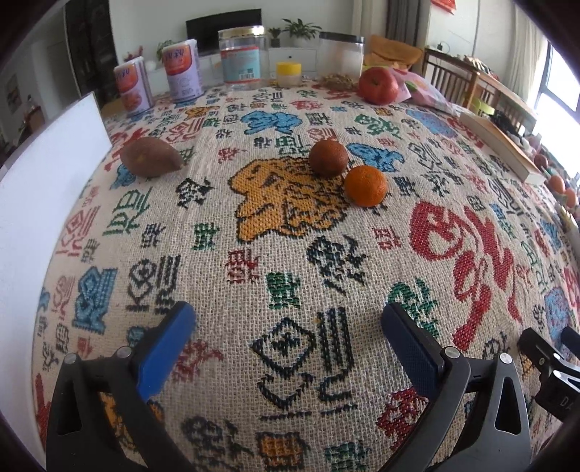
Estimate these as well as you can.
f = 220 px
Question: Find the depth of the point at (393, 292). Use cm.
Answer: 11.6

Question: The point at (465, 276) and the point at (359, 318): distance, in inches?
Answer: 3.6

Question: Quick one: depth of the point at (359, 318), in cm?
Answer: 10.8

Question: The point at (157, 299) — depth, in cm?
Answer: 11.3

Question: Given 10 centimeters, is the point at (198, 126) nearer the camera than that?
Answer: No.

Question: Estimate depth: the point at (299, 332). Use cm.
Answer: 10.5

